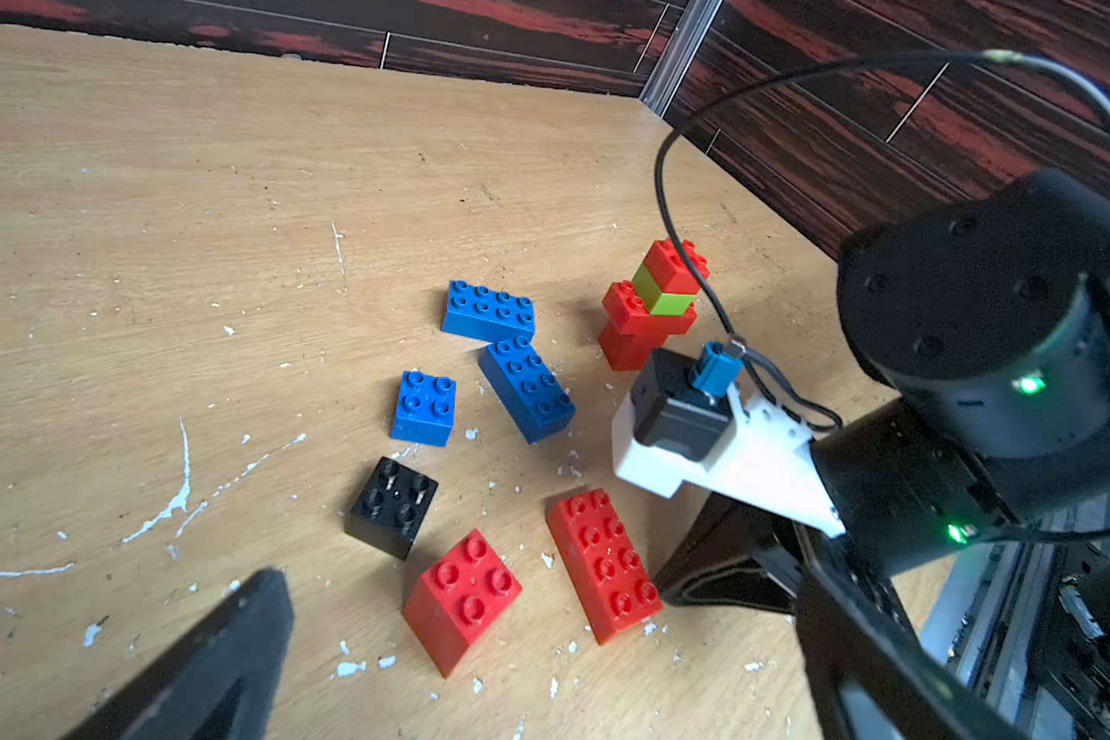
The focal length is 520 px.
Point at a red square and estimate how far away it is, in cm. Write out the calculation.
Position in the image: (469, 589)
Edges: (419, 639), (503, 566)
Apparent size = √((503 - 419)² + (639 - 566)²) = 111 px
Actual size ≈ 4.6 cm
Distance from the camera = focal length · actual size / apparent size = 520 · 4.6 / 111 = 21.5 cm
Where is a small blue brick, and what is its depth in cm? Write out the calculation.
Position in the image: (531, 393)
Edges: (498, 342), (555, 432)
Apparent size = √((555 - 498)² + (432 - 342)²) = 107 px
Actual size ≈ 6.3 cm
Distance from the camera = focal length · actual size / apparent size = 520 · 6.3 / 107 = 30.6 cm
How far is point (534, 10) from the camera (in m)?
0.70
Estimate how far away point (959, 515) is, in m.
0.19
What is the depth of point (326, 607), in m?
0.22
